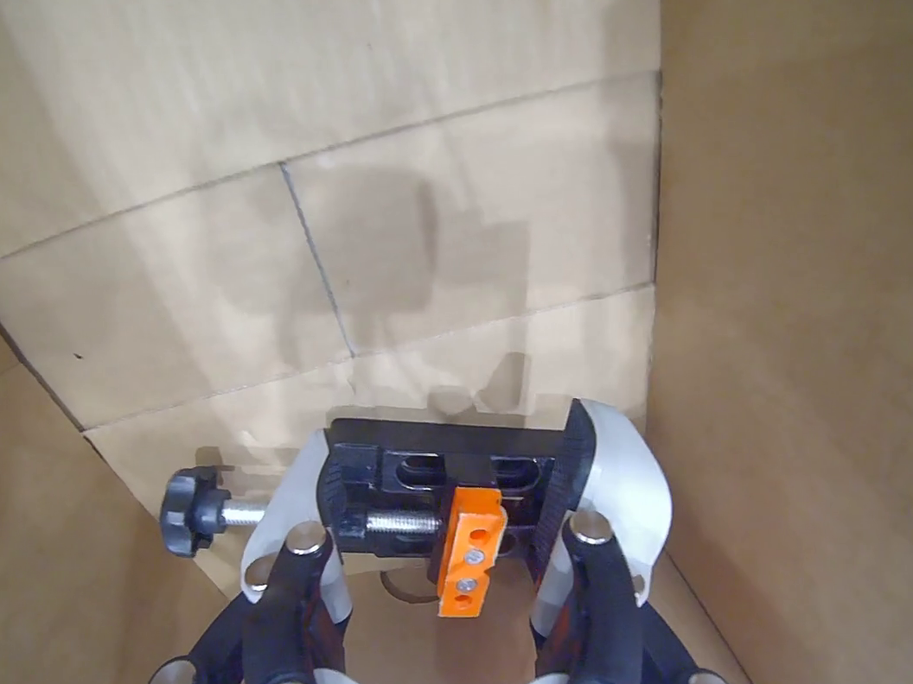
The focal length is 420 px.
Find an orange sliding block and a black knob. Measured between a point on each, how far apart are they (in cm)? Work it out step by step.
Orange sliding block: at (475, 523), depth ≈ 13.6 cm
Black knob: at (192, 508), depth ≈ 15.5 cm
Offset across the image ≈ 10.5 cm
Depth offset = 15.5 - 13.6 = 1.9 cm
Distance = sqrt(offset across the image^2 + depth offset^2) = sqrt(10.5^2 + 1.9^2) = 10.7 cm
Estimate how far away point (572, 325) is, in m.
0.162
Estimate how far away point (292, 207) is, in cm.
12.6
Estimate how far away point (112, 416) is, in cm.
15.6
